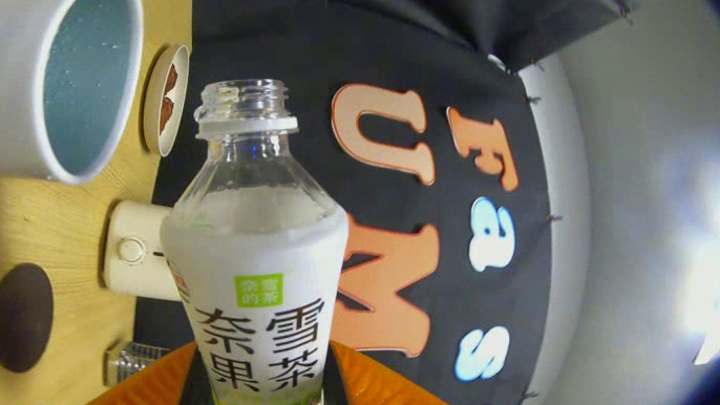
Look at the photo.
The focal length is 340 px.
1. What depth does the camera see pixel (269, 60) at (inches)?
Somewhere near 31 inches.
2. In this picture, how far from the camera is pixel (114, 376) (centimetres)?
It's 26 centimetres away.
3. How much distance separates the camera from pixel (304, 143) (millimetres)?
763 millimetres.
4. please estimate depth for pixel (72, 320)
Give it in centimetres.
About 20 centimetres from the camera.
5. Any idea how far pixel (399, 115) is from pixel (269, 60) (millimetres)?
Around 393 millimetres.
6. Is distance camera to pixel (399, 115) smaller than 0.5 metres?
no
